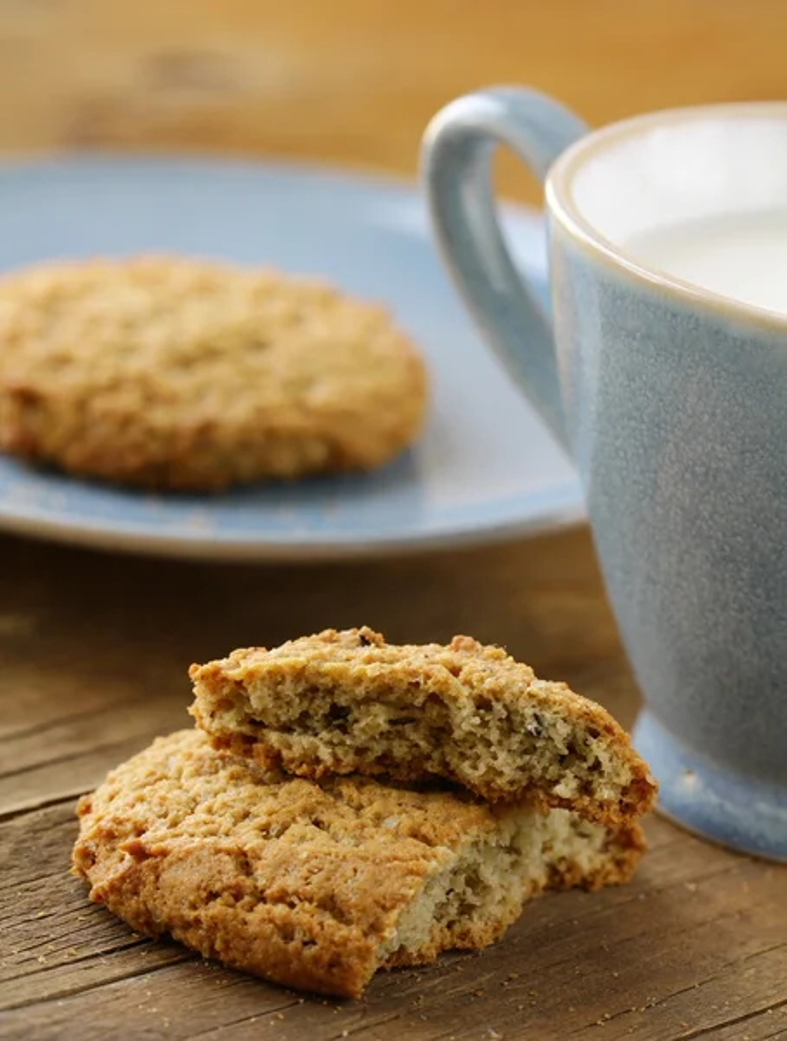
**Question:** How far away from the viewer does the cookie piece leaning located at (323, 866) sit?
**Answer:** approx. 331mm

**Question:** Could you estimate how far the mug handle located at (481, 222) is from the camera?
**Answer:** approx. 407mm

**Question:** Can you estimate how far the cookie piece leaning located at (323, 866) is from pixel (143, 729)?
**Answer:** approx. 67mm

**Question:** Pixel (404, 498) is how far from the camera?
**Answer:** approx. 441mm

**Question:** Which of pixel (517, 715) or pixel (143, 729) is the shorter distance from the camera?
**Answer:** pixel (517, 715)

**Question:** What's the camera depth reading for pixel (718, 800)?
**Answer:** approx. 375mm

